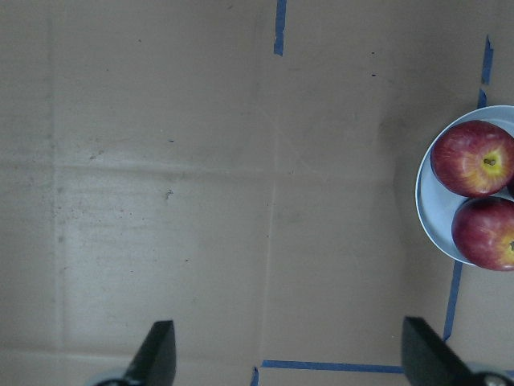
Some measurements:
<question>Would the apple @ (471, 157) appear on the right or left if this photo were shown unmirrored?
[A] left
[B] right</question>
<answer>[B]</answer>
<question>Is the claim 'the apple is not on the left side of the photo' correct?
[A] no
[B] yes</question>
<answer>[B]</answer>
